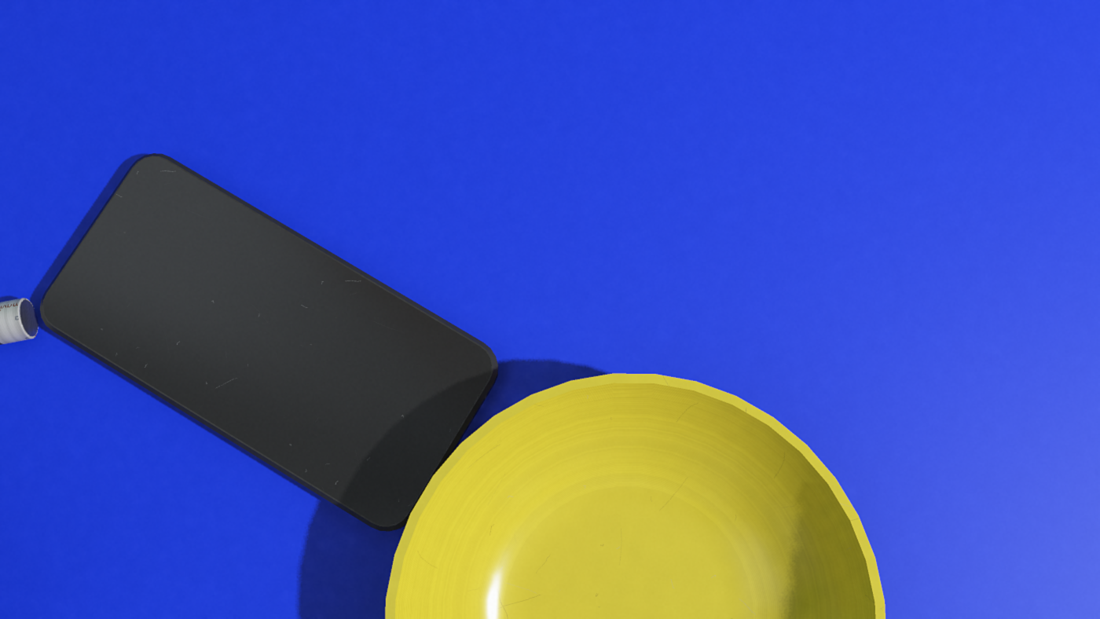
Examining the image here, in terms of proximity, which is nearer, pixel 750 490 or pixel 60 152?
pixel 750 490

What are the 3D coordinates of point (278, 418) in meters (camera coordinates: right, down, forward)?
(-0.091, 0.037, 0.373)

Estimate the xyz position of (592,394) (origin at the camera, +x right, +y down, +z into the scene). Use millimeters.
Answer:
(13, 27, 351)

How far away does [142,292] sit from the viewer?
380 mm

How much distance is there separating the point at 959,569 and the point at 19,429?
1.060ft

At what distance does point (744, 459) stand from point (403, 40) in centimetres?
19.3

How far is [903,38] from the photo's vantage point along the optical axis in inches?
15.91

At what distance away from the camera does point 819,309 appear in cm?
38.7

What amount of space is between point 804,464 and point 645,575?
0.066m

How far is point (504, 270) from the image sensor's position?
0.390m

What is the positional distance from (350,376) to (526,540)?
0.265ft

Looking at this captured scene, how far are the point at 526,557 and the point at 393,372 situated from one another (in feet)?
0.250

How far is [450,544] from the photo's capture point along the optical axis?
0.355 meters

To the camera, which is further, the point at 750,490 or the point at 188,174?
the point at 188,174

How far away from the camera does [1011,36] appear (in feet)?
1.326

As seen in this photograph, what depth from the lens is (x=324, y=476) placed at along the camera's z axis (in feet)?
1.212

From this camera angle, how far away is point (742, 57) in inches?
15.87

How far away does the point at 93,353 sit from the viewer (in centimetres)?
37.7

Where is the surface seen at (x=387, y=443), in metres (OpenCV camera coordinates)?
(-0.054, 0.045, 0.371)

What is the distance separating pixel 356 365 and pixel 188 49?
0.442 feet
